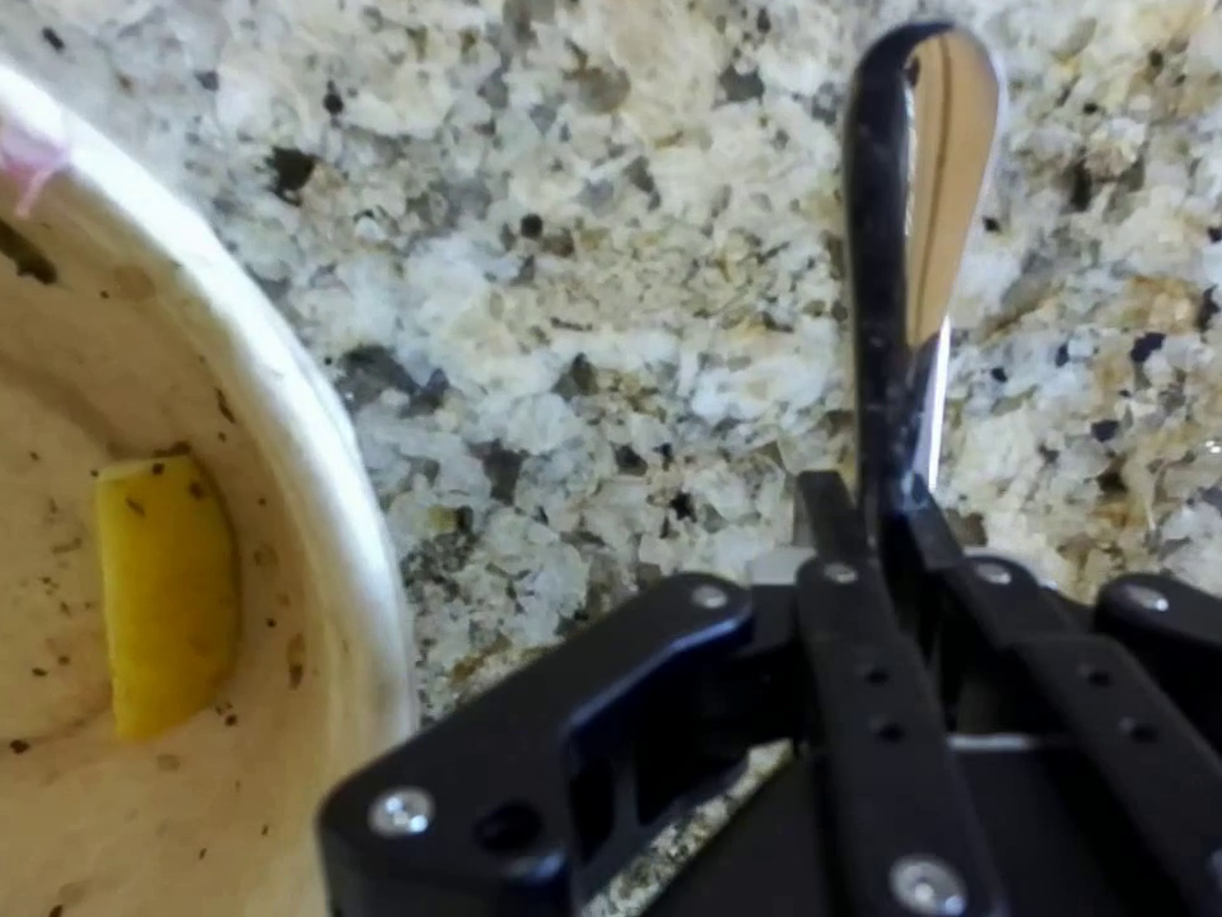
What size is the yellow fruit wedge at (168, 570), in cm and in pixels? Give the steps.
Real span: about 5.3 cm
Endpoints: (159, 459), (182, 720)
Span in pixels = sqrt((182 - 159)^2 + (720 - 459)^2) = 262 px
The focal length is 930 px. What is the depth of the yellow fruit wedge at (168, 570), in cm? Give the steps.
Distance = focal length * real span / span in pixels = 930 * 5.3 / 262 = 18.8 cm
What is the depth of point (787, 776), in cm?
9.2
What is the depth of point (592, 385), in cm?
19.6
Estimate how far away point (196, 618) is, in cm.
18.3
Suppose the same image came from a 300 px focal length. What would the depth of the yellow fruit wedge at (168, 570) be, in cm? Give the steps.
Distance = focal length * real span / span in pixels = 300 * 5.3 / 262 = 6.1 cm
